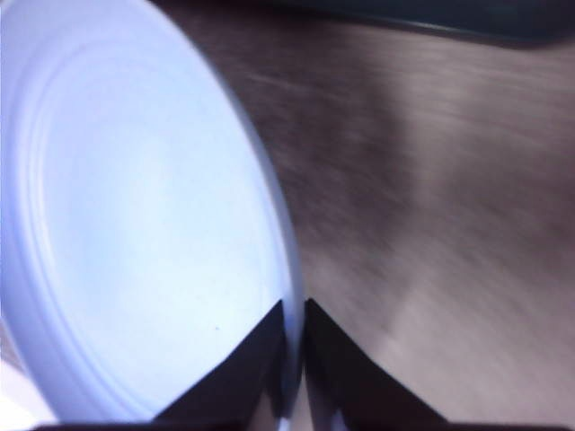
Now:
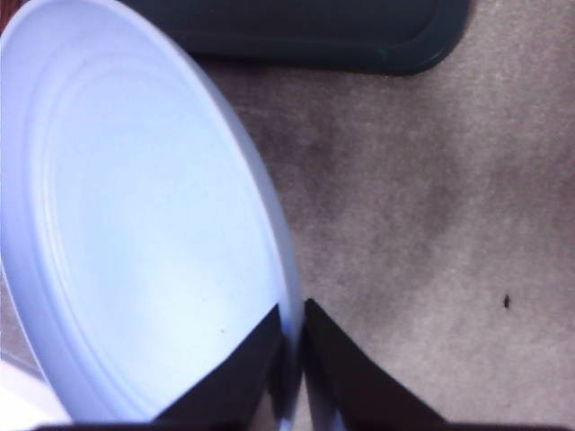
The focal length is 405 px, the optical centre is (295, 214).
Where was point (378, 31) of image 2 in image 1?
out of view
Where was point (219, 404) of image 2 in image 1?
on the gripper
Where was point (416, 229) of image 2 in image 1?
[487, 269]
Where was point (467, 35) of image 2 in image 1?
out of view
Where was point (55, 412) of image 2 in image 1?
[41, 414]
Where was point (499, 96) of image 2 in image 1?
out of view
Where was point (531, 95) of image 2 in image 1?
out of view
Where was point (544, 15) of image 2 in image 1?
out of view
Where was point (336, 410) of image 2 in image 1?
on the gripper
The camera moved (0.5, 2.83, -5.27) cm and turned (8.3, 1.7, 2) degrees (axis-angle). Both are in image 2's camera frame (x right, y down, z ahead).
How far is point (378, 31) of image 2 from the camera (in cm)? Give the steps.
Same point in image 1: out of view, so can't triangulate
Estimated depth ≈ 18.4 cm
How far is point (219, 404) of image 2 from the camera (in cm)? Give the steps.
Same point in image 1: it moves with the camera, so can't triangulate
Estimated depth ≈ 6.9 cm
